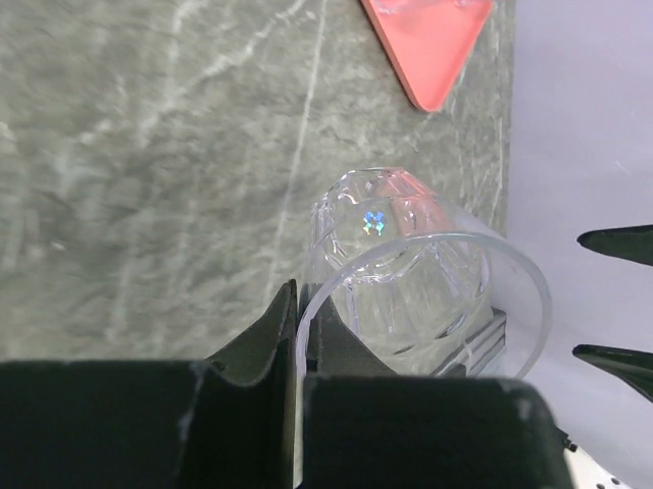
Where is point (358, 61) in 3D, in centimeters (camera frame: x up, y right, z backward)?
(15.7, 2.8, -33.6)

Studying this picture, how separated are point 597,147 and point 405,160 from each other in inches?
13.18

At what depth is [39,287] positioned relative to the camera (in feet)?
0.642

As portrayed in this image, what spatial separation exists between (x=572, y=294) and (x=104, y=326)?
65.0cm

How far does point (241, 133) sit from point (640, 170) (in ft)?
1.771

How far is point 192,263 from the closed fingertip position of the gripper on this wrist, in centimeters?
13.0

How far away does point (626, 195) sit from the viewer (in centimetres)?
54.0

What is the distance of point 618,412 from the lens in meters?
0.621

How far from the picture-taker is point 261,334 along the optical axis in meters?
0.095

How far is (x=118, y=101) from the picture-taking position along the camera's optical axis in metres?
0.210

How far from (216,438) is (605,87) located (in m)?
0.661

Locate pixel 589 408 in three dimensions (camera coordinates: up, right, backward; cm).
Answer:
(-26.5, 43.5, -65.0)

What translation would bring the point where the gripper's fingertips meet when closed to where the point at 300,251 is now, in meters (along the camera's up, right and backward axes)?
(0.014, -0.014, -0.169)

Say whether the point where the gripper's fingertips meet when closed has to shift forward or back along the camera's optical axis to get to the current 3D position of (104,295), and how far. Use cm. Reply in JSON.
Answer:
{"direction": "forward", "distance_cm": 6.9}

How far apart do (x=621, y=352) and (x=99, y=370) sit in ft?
0.711

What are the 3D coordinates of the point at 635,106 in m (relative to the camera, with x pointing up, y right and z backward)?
(0.182, 0.401, -0.511)

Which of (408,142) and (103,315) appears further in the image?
(408,142)

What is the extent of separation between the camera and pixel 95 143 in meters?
0.205

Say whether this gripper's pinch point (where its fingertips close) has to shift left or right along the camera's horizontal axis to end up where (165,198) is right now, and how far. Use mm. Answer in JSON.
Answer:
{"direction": "left", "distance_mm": 88}

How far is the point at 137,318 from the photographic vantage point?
23.3 cm

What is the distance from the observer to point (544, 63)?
1.851ft

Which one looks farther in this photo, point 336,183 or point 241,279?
point 336,183

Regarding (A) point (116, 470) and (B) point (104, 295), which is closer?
(A) point (116, 470)

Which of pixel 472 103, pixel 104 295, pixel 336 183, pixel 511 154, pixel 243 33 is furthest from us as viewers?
pixel 511 154

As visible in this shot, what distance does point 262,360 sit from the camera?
0.262ft

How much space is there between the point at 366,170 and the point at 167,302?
0.673 feet

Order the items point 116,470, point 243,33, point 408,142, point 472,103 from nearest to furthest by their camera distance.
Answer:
point 116,470 < point 243,33 < point 408,142 < point 472,103
